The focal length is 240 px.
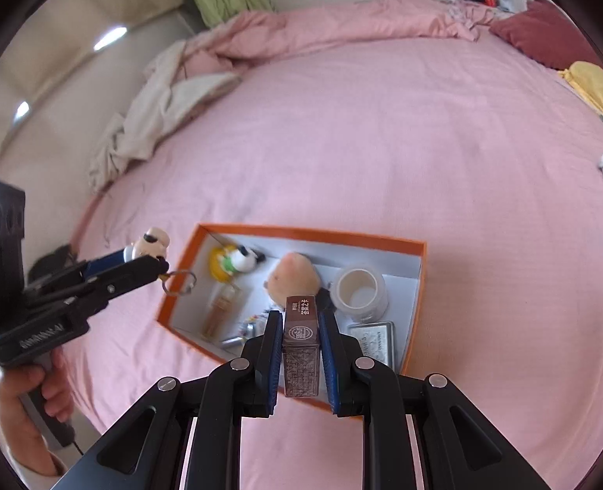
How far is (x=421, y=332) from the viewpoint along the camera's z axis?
0.582 feet

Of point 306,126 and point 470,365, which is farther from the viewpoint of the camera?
point 306,126

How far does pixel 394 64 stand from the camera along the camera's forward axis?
408 millimetres

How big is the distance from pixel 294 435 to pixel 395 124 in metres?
0.41

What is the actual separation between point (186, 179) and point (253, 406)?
0.51 m

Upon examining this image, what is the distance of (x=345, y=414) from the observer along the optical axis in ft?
0.20

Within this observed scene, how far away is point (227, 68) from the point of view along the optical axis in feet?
2.34

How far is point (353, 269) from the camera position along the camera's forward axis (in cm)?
18.8

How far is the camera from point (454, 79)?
0.32 m

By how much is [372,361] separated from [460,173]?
25.9 cm

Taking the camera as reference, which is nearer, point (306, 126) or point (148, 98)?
point (306, 126)

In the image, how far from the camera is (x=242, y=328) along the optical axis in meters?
0.24

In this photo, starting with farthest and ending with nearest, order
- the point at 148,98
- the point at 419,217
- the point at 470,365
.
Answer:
the point at 148,98
the point at 419,217
the point at 470,365

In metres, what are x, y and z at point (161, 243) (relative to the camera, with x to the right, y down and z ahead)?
(-0.104, -0.002, 0.157)

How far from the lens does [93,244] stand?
0.56 m

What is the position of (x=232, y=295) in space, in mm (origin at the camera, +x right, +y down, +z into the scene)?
(-81, 59, 267)

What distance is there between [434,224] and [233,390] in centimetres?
23.1

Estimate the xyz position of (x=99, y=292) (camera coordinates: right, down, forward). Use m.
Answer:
(-0.118, 0.026, 0.101)

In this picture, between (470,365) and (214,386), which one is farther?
(470,365)

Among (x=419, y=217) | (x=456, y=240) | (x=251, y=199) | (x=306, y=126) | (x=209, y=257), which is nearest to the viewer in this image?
(x=456, y=240)

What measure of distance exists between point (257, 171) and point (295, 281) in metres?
0.22

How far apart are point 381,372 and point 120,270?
0.15 metres

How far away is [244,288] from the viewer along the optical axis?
268 mm
